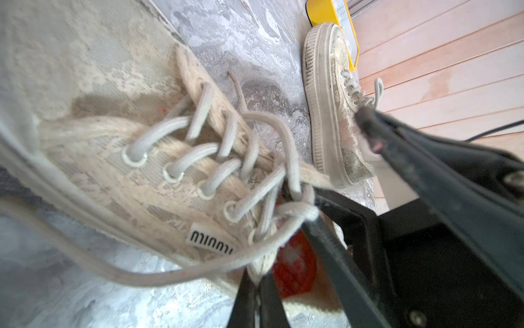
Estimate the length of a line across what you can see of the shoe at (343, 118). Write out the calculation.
True span ~ 22.3 cm
Opposite edges: (332, 23), (352, 184)
Span in pixels = sqrt((352 - 332)**2 + (184 - 23)**2) = 162 px
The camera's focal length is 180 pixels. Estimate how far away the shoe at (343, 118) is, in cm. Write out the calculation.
Depth = focal length * true span / span in pixels = 180 * 22.3 / 162 = 24.8 cm
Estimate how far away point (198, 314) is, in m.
0.14
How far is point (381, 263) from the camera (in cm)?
10.7
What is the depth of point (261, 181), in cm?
9.1
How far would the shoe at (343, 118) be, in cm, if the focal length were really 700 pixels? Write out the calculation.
Depth = focal length * true span / span in pixels = 700 * 22.3 / 162 = 96.4 cm
